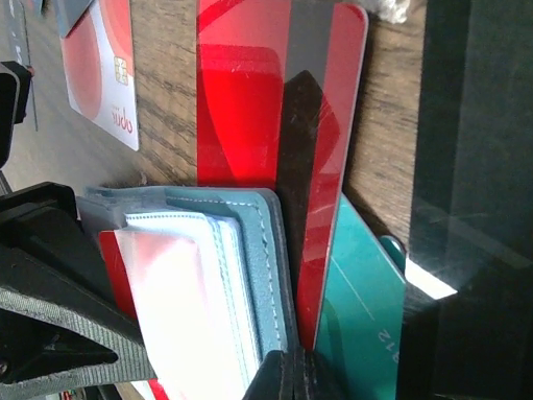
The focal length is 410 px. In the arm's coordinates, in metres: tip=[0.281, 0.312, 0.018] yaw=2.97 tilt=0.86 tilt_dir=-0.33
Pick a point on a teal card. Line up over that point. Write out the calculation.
Teal card: pixel (357, 322)
Spot straight below the gripper: (306, 367)
Gap right in the picture ≈ 0.015 m
Gap up in the picture ≈ 0.020 m
Picture right, in the arm's axes = (cos(yaw), sin(yaw)) = (cos(2.97), sin(2.97)) = (-0.985, 0.171)
Picture up, in the arm's axes = (-sin(yaw), cos(yaw)) = (-0.171, -0.985)
Move = gap right × picture right + gap up × picture up = 0.015 × (-0.985, 0.171) + 0.020 × (-0.171, -0.985) = (-0.018, -0.017) m
New position = tip + move = (0.281, 0.312) + (-0.018, -0.017) = (0.263, 0.295) m
Distance to move = √((-0.018)² + (-0.017)²) = 0.025 m
Lined up before the move (within 0.02 m)? 0.025 ≥ 0.02, so no
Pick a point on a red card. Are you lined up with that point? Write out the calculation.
Red card: pixel (247, 102)
Spot straight below the gripper: (306, 367)
Gap right in the picture ≈ -0.020 m
Gap up in the picture ≈ 0.061 m
Picture right, in the arm's axes = (cos(yaw), sin(yaw)) = (cos(2.97), sin(2.97)) = (-0.985, 0.171)
Picture up, in the arm's axes = (-sin(yaw), cos(yaw)) = (-0.171, -0.985)
Move = gap right × picture right + gap up × picture up = -0.020 × (-0.985, 0.171) + 0.061 × (-0.171, -0.985) = (0.009, -0.064) m
New position = tip + move = (0.281, 0.312) + (0.009, -0.064) = (0.290, 0.248) m
Distance to move = √(0.009² + (-0.064)²) = 0.065 m
Lined up (within 0.02 m)? 0.065 ≥ 0.02, so no
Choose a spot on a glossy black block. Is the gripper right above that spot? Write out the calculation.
Glossy black block: pixel (518, 217)
Spot straight below the gripper: (306, 367)
Gap right in the picture ≈ 0.040 m
Gap up in the picture ≈ 0.048 m
Picture right, in the arm's axes = (cos(yaw), sin(yaw)) = (cos(2.97), sin(2.97)) = (-0.985, 0.171)
Picture up, in the arm's axes = (-sin(yaw), cos(yaw)) = (-0.171, -0.985)
Move = gap right × picture right + gap up × picture up = 0.040 × (-0.985, 0.171) + 0.048 × (-0.171, -0.985) = (-0.048, -0.040) m
New position = tip + move = (0.281, 0.312) + (-0.048, -0.040) = (0.233, 0.272) m
Distance to move = √((-0.048)² + (-0.040)²) = 0.062 m
Lined up (within 0.02 m)? 0.062 ≥ 0.02, so no
